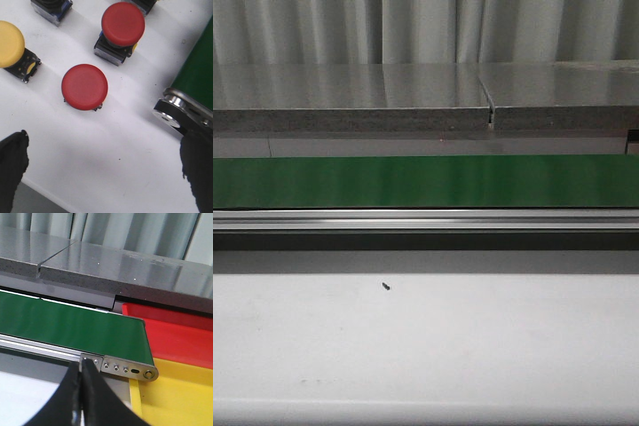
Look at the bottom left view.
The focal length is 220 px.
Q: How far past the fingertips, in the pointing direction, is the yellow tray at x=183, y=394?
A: 8.3 in
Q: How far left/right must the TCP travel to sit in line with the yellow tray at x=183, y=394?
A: Right 6.7 in
